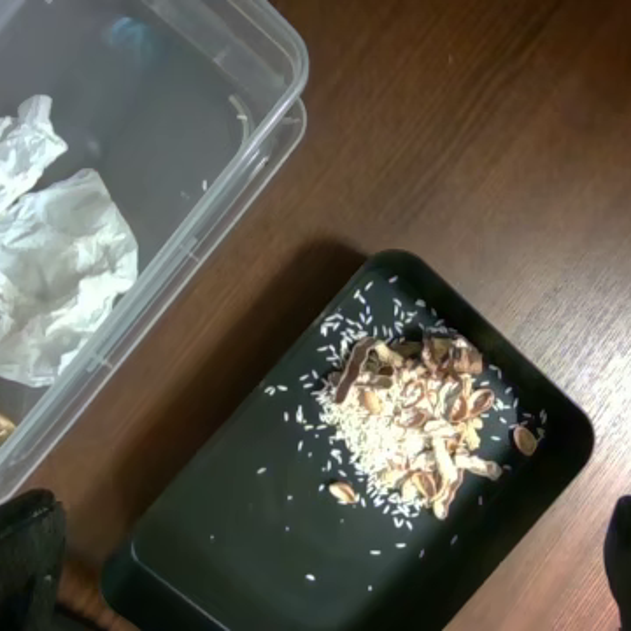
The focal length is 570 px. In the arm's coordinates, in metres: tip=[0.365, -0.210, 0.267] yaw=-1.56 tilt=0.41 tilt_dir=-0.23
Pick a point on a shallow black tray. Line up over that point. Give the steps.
Shallow black tray: pixel (244, 528)
Spot straight below the gripper: (289, 355)
Error right in the picture: about -0.028 m
Error up in the picture: about -0.114 m
Picture right, in the arm's axes = (cos(yaw), sin(yaw)) = (cos(-1.56), sin(-1.56)) = (0.011, -1.000)
Picture up, in the arm's axes = (-sin(yaw), cos(yaw)) = (1.000, 0.011)
Move = error right * picture right + error up * picture up = -0.028 * (0.011, -1.000) + (-0.114) * (1.000, 0.011) = (-0.114, 0.027) m
Goal = tip + move = (0.365, -0.210) + (-0.114, 0.027) = (0.251, -0.183) m
Length of the move = sqrt((-0.114)^2 + 0.027^2) = 0.117 m
Already lined up (within 0.02 m)? 0.117 >= 0.02, so no
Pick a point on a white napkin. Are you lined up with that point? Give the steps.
White napkin: pixel (39, 251)
Spot straight below the gripper: (289, 355)
Error right in the picture: about -0.143 m
Error up in the picture: about 0.062 m
Picture right, in the arm's axes = (cos(yaw), sin(yaw)) = (cos(-1.56), sin(-1.56)) = (0.011, -1.000)
Picture up, in the arm's axes = (-sin(yaw), cos(yaw)) = (1.000, 0.011)
Move = error right * picture right + error up * picture up = -0.143 * (0.011, -1.000) + 0.062 * (1.000, 0.011) = (0.060, 0.144) m
Goal = tip + move = (0.365, -0.210) + (0.060, 0.144) = (0.425, -0.066) m
Length of the move = sqrt(0.060^2 + 0.144^2) = 0.156 m
Lined up (within 0.02 m)? 0.156 >= 0.02, so no
